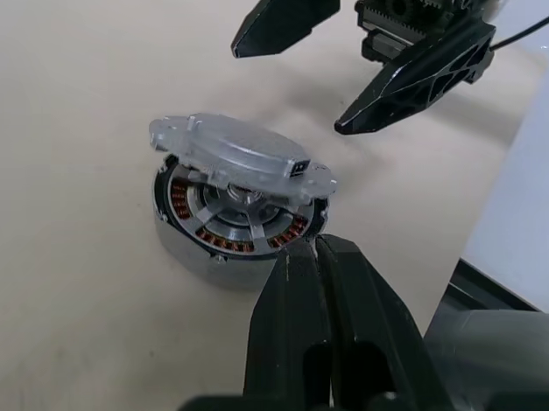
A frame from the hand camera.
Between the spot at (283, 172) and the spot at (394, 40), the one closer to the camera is the spot at (283, 172).
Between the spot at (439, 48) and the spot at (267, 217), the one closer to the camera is the spot at (439, 48).
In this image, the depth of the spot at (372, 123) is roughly 13.6 cm.
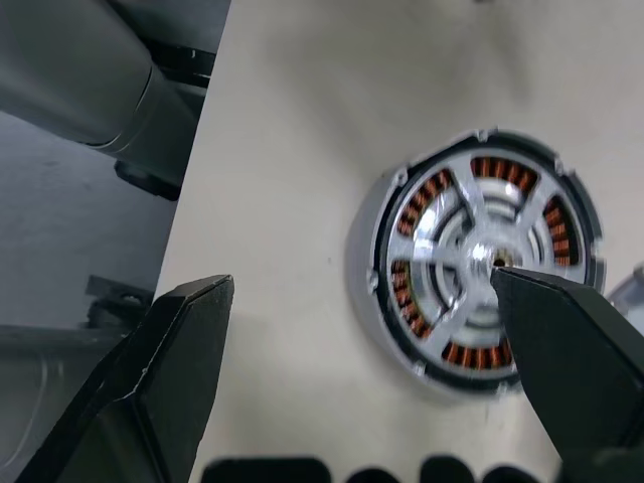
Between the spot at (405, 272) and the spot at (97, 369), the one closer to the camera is the spot at (97, 369).
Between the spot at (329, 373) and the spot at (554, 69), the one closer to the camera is the spot at (329, 373).
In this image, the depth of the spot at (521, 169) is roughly 14.8 cm.
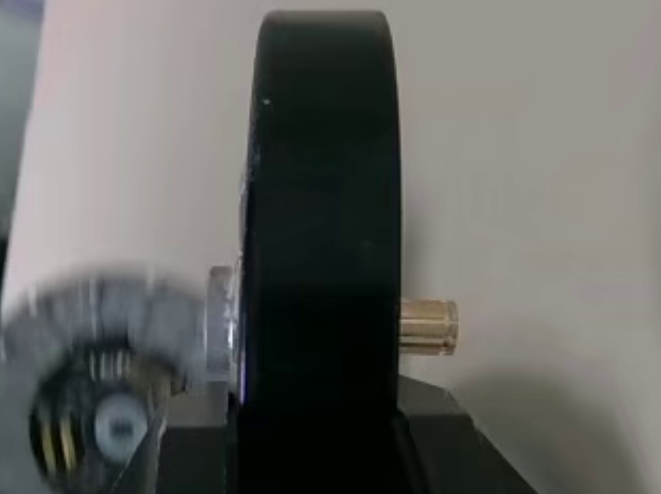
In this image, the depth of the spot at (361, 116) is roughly 8.6 cm.
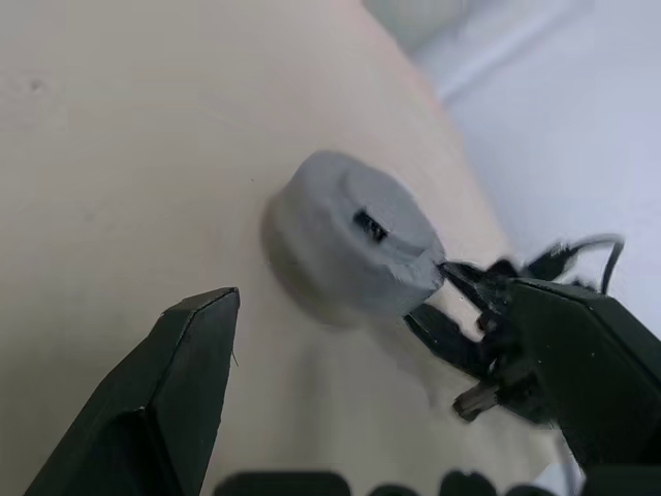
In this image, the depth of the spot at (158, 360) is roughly 6.6 cm.
